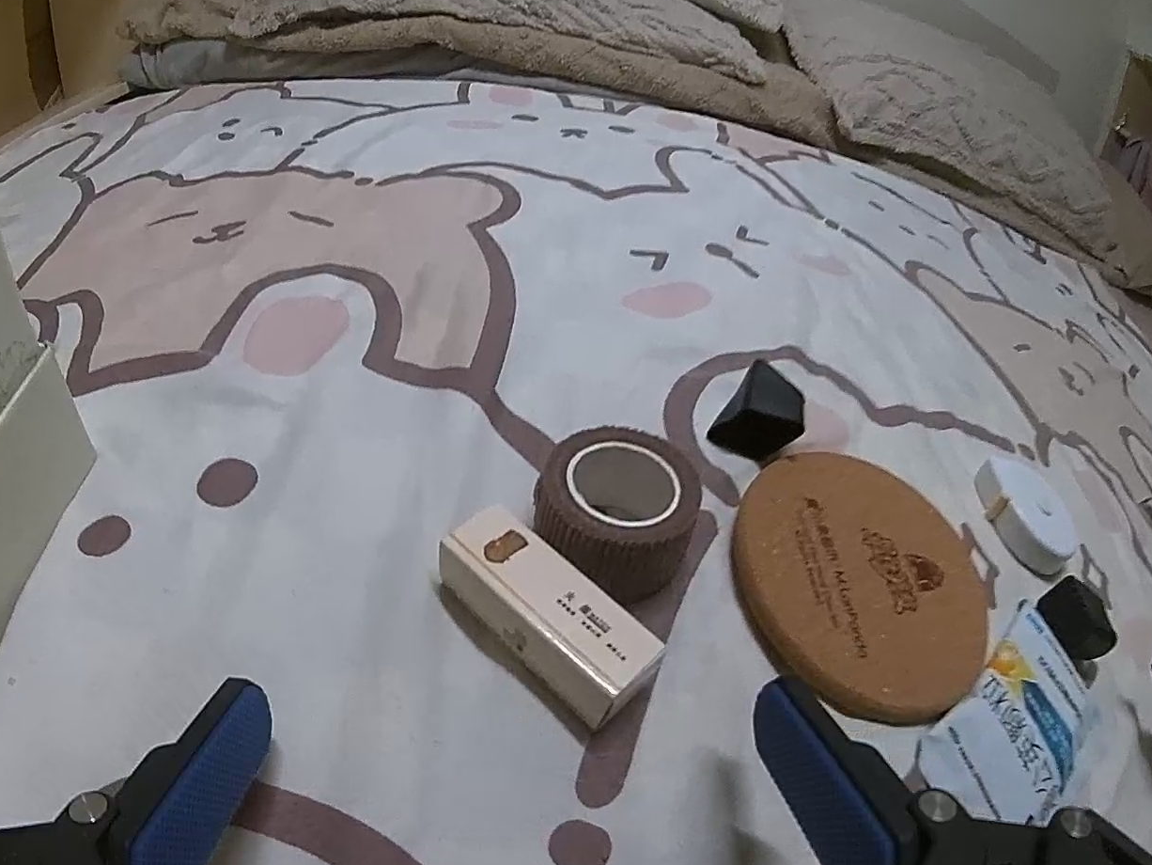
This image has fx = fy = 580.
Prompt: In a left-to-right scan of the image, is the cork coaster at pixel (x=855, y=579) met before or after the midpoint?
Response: after

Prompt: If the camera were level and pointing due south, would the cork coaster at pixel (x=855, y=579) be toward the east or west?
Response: west

